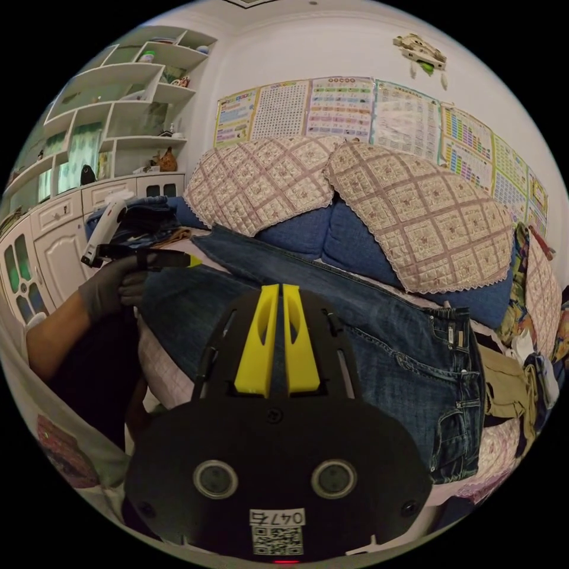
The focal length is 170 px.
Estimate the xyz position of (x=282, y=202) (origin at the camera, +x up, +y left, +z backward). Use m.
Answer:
(0.504, 0.022, -0.917)

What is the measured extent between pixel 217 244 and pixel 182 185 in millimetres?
1610

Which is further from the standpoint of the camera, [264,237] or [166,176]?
[166,176]

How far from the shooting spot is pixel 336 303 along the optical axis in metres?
0.554

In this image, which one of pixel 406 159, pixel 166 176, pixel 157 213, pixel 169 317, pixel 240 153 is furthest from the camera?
pixel 166 176

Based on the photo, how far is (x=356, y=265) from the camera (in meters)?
0.852

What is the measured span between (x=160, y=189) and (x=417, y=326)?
261.5 cm

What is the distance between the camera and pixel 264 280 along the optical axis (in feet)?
2.105

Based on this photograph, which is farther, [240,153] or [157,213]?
[240,153]

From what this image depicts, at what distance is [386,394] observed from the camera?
0.311m

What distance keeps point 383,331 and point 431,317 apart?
361 millimetres

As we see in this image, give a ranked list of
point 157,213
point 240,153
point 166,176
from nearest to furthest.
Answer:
point 157,213
point 240,153
point 166,176

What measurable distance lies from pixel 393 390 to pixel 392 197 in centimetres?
87.5

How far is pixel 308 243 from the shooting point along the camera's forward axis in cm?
95.3

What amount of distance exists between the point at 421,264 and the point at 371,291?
312 millimetres

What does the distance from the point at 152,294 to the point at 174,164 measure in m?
2.207

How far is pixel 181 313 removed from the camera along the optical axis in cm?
46.0

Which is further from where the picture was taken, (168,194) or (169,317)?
(168,194)

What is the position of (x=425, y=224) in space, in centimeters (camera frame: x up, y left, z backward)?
(32.2, -71.6, -63.8)

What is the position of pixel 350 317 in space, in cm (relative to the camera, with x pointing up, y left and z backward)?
(-9.8, -20.4, -49.7)

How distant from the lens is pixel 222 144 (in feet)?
4.965

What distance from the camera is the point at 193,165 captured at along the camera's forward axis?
1.623 m

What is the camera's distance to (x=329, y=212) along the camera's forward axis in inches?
36.30
